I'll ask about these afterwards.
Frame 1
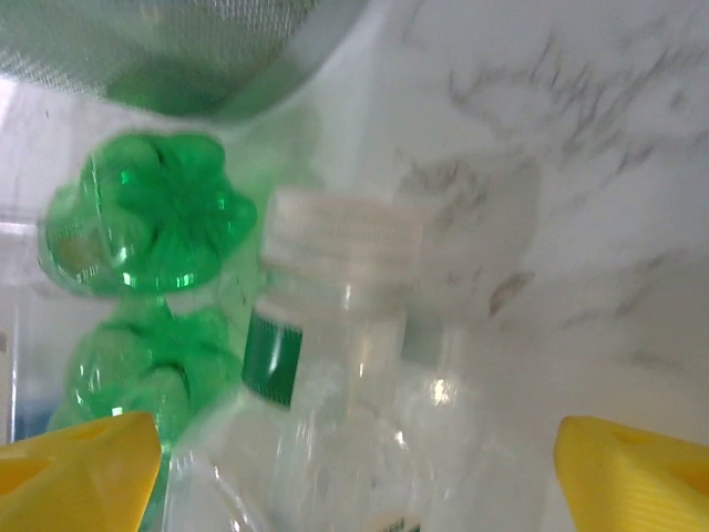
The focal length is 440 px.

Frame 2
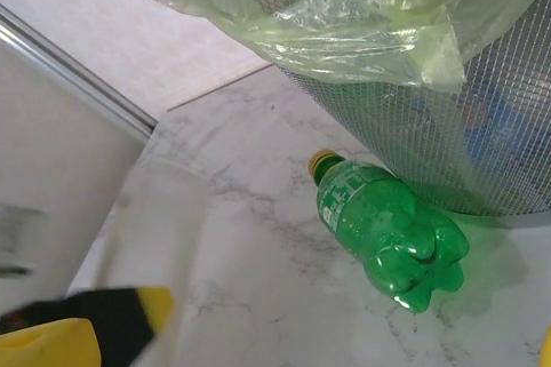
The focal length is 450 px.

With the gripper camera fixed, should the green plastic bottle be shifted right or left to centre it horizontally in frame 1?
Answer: right
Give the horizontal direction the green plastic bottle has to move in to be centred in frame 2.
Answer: left
